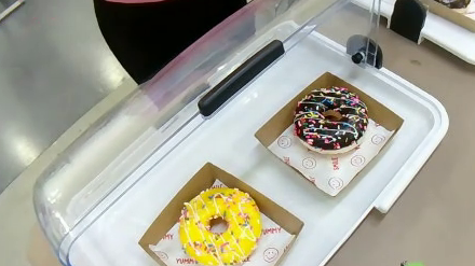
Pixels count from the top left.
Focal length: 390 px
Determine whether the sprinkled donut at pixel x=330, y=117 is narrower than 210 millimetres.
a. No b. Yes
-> b
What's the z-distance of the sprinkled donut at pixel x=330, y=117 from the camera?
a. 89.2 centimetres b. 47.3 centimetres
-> b
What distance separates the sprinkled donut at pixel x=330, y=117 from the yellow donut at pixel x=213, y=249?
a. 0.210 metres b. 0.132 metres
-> a
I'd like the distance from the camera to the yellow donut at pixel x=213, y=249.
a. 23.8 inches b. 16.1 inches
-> b
